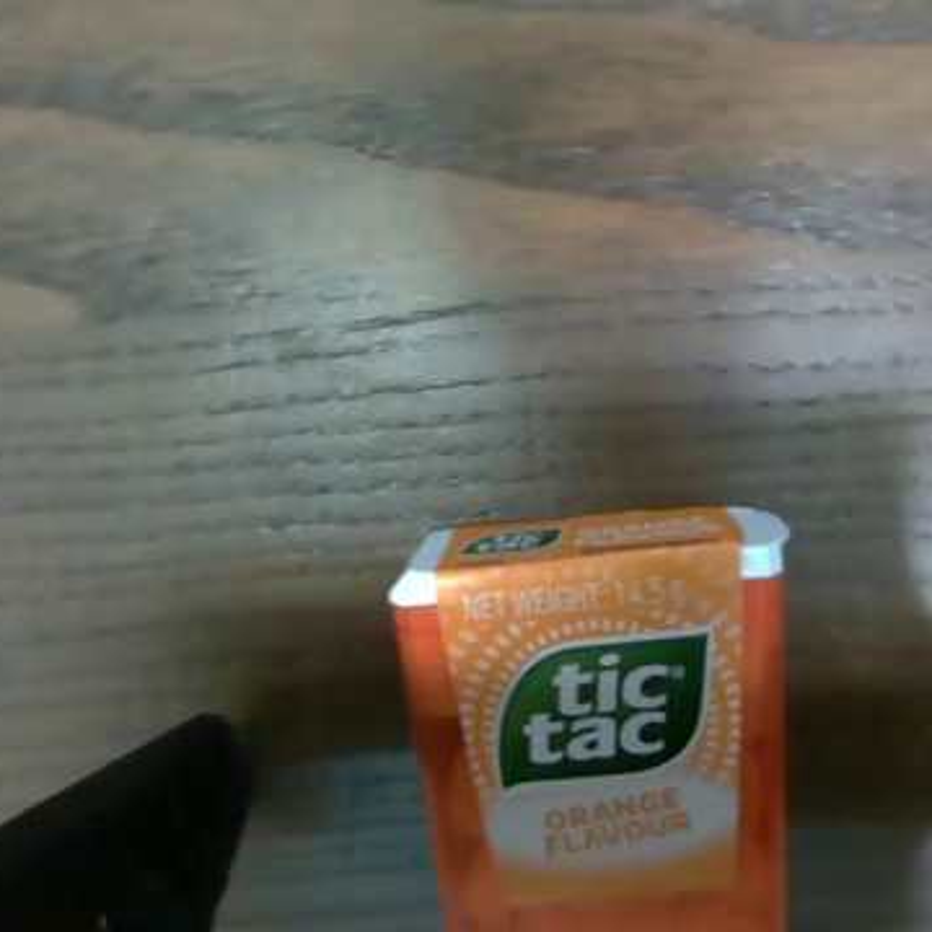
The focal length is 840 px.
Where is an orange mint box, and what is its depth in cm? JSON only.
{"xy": [588, 625], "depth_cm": 8.0}
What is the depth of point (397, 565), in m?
0.10
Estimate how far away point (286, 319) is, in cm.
9.0
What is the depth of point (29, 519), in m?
0.09
